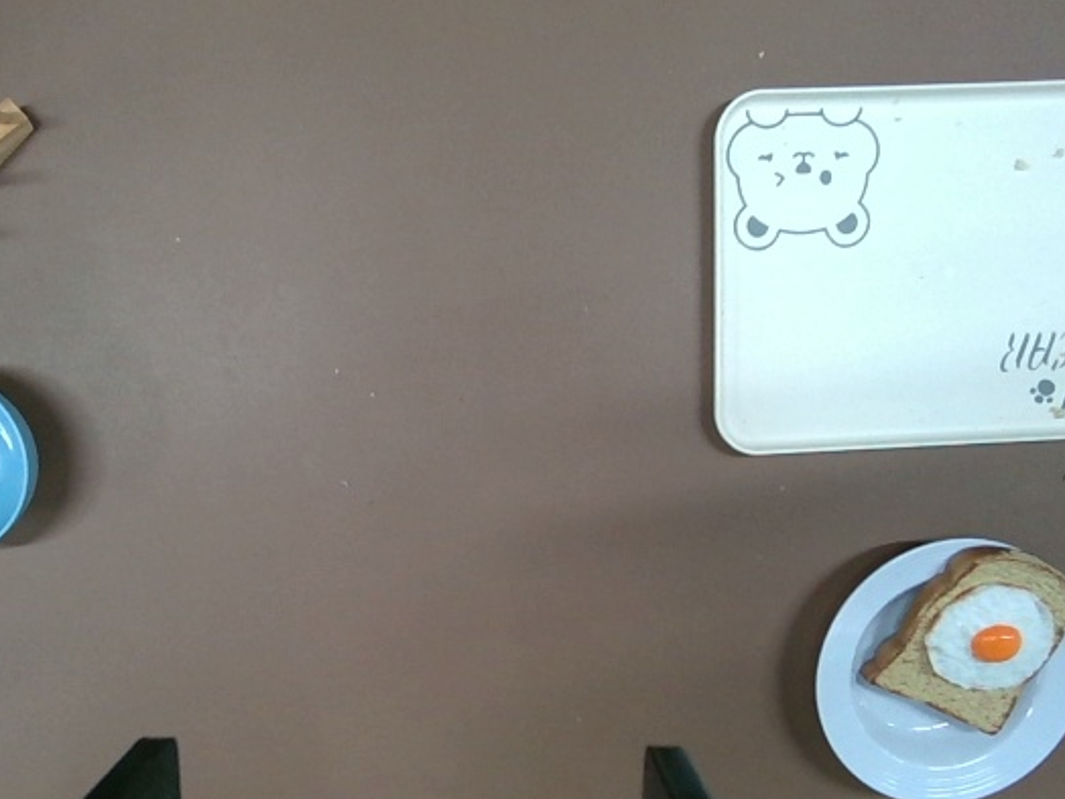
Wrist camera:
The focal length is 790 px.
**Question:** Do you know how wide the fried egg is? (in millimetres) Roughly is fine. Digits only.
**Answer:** 95

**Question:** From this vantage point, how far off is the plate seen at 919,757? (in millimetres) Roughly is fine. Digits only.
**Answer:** 634

